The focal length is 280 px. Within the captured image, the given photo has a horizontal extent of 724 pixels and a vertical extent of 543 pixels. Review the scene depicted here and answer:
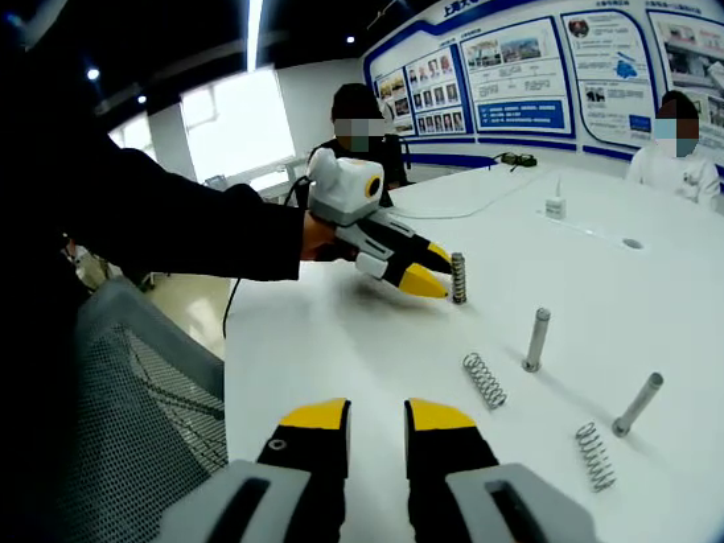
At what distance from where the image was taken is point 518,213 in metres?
0.485

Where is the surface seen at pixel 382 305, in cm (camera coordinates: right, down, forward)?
(2.4, 4.0, 32.3)

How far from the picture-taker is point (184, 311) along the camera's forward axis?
87.56 inches

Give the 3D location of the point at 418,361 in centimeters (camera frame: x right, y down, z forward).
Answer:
(4.9, 8.0, 23.5)

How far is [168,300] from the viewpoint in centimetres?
253.5

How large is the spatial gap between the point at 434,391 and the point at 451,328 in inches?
3.07

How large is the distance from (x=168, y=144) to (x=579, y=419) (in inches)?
193.77

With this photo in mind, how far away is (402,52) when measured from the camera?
286.9cm

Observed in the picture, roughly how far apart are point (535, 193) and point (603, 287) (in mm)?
421

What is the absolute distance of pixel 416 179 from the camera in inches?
155.00

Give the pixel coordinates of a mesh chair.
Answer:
(138,394)

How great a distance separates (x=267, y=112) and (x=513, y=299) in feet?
15.038

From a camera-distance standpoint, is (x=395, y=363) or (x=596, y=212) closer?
(x=395, y=363)

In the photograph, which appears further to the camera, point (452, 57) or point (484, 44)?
point (452, 57)

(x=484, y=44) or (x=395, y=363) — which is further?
(x=484, y=44)

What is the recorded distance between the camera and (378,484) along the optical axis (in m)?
0.142

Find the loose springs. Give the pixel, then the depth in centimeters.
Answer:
(482, 381), 18.6 centimeters

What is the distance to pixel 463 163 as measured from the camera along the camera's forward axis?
9.544 ft

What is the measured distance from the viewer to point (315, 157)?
0.265 metres
